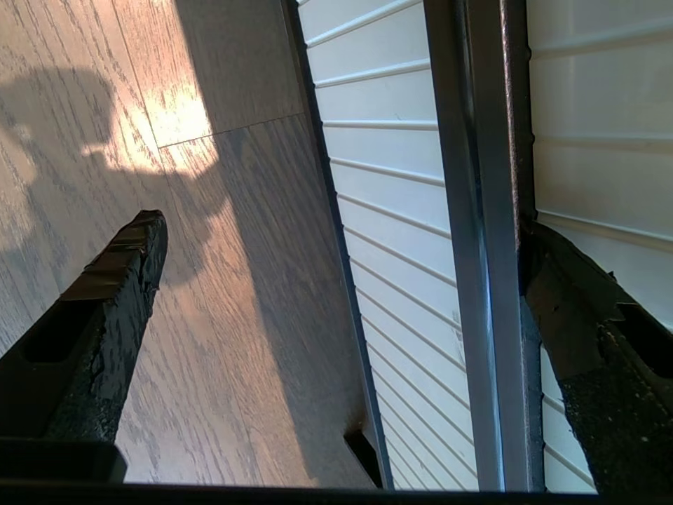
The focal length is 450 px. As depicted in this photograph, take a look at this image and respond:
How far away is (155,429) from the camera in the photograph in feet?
1.29

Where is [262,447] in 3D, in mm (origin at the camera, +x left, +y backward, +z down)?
(74, -445, 195)

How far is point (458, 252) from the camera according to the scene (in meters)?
0.15

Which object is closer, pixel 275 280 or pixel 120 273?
pixel 120 273

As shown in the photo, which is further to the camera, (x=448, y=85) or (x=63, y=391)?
(x=448, y=85)

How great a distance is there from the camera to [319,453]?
1.559ft

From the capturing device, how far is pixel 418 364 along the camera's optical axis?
0.779 feet

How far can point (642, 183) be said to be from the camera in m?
0.10

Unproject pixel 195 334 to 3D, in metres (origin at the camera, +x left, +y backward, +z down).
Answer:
(0.123, -0.385, 0.072)

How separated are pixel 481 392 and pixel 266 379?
29.6cm

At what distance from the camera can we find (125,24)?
0.30 metres

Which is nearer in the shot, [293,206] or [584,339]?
[584,339]

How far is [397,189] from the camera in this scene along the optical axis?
200 millimetres

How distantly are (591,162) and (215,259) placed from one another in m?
0.31

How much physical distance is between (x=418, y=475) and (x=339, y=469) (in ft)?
0.76

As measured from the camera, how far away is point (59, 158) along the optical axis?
12.14 inches

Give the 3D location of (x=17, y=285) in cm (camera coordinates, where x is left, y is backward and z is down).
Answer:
(23.9, -31.8, 2.5)

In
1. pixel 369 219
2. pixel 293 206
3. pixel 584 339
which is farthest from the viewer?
pixel 293 206

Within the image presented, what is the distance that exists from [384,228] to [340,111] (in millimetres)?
63

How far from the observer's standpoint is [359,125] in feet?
0.70

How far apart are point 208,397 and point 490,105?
1.211 ft

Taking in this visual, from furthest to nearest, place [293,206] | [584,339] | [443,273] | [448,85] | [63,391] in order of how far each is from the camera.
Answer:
[293,206] > [443,273] > [448,85] > [584,339] > [63,391]
